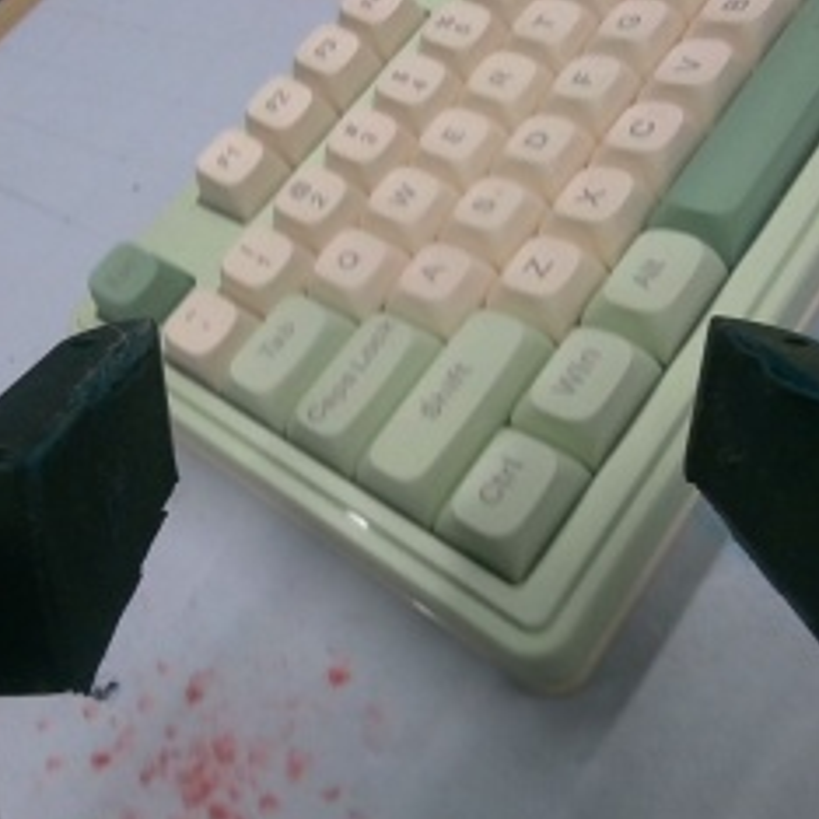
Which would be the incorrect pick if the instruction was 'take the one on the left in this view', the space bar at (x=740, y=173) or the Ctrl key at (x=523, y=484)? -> The space bar.
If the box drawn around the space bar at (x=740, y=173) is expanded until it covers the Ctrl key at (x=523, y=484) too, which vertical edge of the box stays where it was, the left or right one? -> Right.
